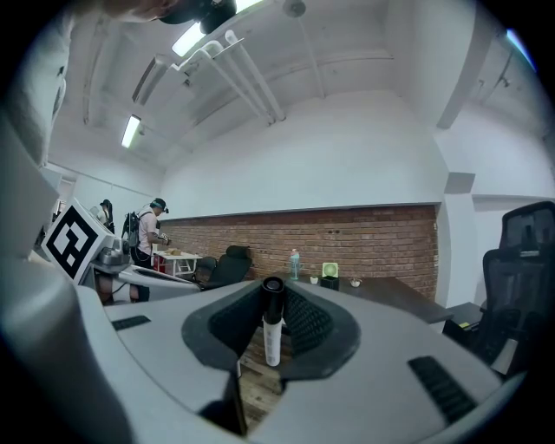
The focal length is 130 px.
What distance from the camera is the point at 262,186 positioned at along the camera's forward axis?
1.578 m

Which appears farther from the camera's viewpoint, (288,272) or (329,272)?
(288,272)

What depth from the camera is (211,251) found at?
1965 millimetres

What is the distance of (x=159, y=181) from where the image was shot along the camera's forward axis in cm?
349.0

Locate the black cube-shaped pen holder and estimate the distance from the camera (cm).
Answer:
(329, 282), 70.0 cm

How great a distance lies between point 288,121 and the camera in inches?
63.68

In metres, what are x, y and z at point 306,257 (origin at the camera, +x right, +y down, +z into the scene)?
(0.310, 0.408, 1.328)

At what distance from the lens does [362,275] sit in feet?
3.470

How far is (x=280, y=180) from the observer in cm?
148.2

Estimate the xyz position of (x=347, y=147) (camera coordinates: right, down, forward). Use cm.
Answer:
(75.1, -76.2, 120.4)

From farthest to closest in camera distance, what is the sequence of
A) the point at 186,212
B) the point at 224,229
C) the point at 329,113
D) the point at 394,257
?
the point at 186,212 → the point at 224,229 → the point at 329,113 → the point at 394,257

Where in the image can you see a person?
[153, 230]

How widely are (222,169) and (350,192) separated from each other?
6.289 ft

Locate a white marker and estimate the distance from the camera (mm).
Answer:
(272, 331), 100 mm

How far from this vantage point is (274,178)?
1.525 metres

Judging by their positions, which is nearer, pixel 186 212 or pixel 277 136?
pixel 277 136

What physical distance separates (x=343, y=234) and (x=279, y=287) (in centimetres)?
129.9

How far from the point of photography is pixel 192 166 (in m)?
2.584

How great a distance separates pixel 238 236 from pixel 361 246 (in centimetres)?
149.7

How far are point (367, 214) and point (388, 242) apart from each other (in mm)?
340
